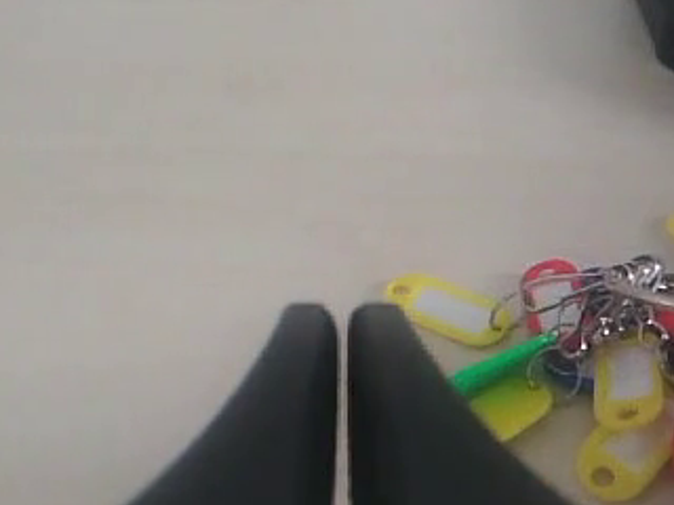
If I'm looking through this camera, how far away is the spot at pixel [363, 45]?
55.0 centimeters

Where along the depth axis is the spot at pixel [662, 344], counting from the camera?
35.2 centimeters

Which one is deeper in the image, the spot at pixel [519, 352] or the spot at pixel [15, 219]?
the spot at pixel [15, 219]

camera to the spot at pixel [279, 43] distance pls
55.4 centimeters

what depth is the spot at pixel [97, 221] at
43.9 centimeters

